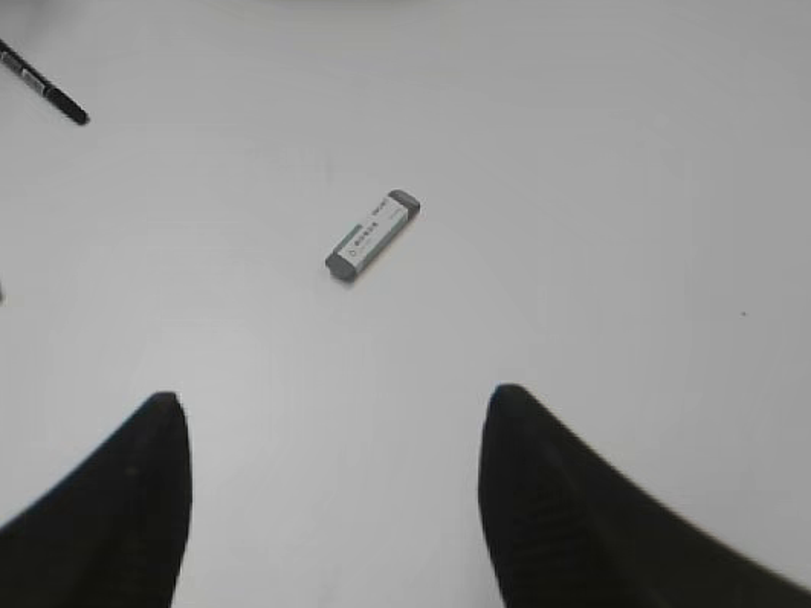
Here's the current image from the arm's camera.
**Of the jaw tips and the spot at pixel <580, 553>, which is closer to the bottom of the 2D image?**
The spot at pixel <580, 553>.

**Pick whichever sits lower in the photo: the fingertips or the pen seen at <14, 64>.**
The fingertips.

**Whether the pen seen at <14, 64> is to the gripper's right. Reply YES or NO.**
NO.

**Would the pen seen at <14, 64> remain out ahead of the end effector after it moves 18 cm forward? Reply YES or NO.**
YES.

